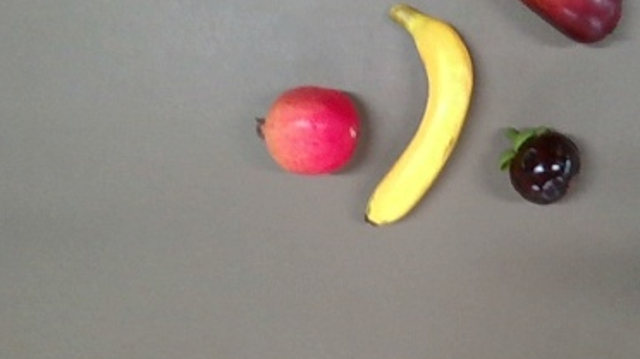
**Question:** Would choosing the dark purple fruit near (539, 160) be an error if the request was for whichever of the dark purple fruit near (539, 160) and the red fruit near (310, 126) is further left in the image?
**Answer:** Yes

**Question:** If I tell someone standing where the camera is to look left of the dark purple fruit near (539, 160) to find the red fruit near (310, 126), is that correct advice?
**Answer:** Yes

